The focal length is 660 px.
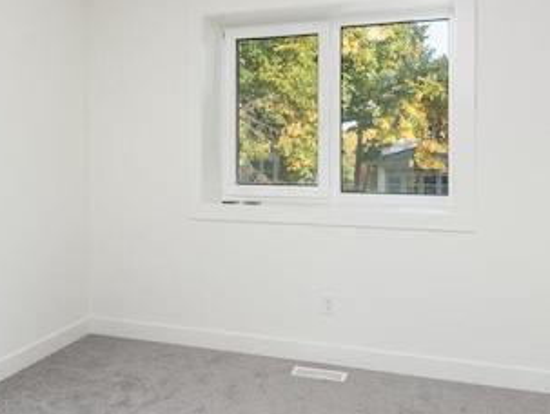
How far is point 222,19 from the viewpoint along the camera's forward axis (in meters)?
3.87

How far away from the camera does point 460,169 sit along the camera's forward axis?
3408mm

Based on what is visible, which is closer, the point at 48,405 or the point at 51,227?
the point at 48,405

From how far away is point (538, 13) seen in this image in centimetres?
323

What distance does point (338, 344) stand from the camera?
3675 millimetres

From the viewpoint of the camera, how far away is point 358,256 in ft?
11.8

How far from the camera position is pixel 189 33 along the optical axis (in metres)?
3.76

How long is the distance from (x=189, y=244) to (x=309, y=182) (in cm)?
80

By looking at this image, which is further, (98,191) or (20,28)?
(98,191)

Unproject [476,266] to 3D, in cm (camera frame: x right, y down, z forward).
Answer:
(99, 29, 342)

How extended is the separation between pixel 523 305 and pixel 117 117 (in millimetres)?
2453

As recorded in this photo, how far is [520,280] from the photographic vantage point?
11.0ft

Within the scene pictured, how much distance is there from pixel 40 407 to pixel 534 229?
2.46 metres

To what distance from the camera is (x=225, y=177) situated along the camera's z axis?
13.5 feet

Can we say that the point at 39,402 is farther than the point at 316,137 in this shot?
No

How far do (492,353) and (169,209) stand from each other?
188 cm

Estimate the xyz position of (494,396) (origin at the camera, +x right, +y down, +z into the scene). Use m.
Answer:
(1.02, 0.88, 3.29)

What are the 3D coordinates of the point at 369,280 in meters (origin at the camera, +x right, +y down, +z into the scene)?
(0.49, 0.38, 3.60)

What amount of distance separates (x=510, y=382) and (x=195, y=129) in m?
2.10

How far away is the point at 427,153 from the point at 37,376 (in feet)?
7.88

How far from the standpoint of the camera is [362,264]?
11.8 ft
